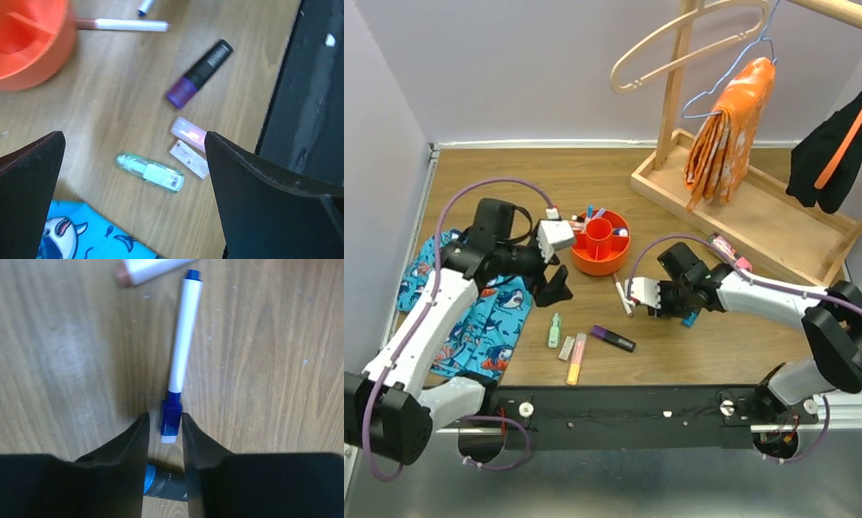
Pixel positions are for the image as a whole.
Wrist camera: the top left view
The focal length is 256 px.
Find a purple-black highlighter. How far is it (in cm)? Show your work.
Location: (199, 72)
Endpoints: (171, 103), (228, 43)
Span in the image = √((228 − 171)² + (103 − 43)²) = 83 px
Real span ≈ 10.6 cm
Depth = focal length × real span / span in the image = 256 × 10.6 / 83 = 32.7 cm
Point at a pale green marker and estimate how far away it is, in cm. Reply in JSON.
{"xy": [150, 172], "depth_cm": 30.2}
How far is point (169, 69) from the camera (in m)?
0.326
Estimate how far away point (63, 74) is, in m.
0.310
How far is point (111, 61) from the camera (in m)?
0.318
